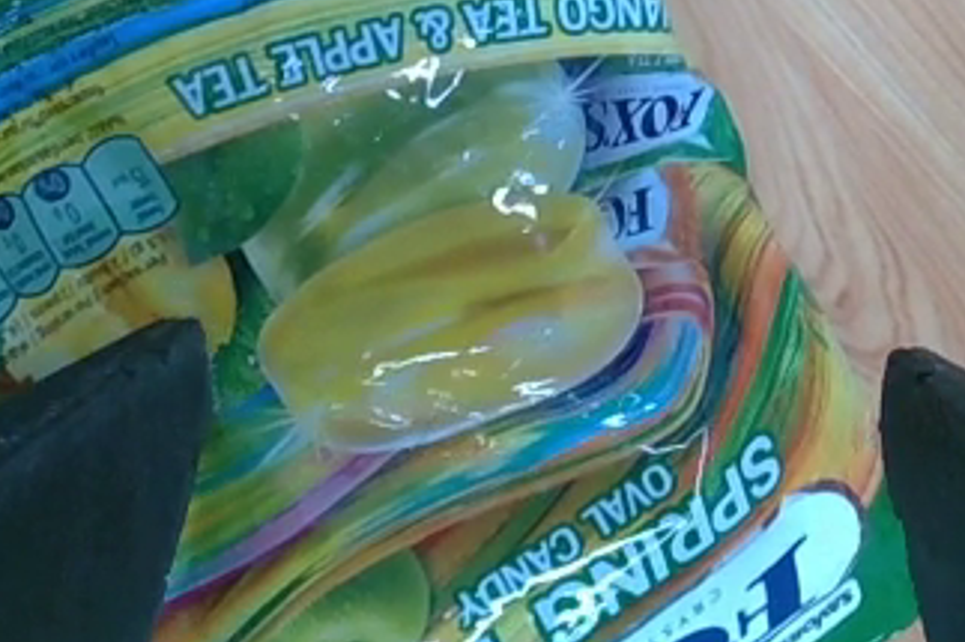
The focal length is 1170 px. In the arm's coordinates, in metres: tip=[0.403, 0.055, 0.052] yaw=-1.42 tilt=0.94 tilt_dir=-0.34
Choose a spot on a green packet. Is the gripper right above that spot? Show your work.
Green packet: pixel (539, 524)
Going straight down, the gripper lands at: (535, 364)
Gap right in the picture ≈ 0.005 m
Gap up in the picture ≈ -0.024 m
Picture right, in the arm's axes = (cos(yaw), sin(yaw)) = (cos(-1.42), sin(-1.42)) = (0.150, -0.989)
Picture up, in the arm's axes = (-sin(yaw), cos(yaw)) = (0.989, 0.150)
Move = gap right · picture right + gap up · picture up = 0.005 · (0.150, -0.989) + (-0.024) · (0.989, 0.150) = (-0.023, -0.009) m
Target = tip + move = (0.403, 0.055) + (-0.023, -0.009) = (0.380, 0.046) m
Length of the move = √((-0.023)² + (-0.009)²) = 0.025 m
Lined up (within 0.02 m)? 0.025 ≥ 0.02, so no
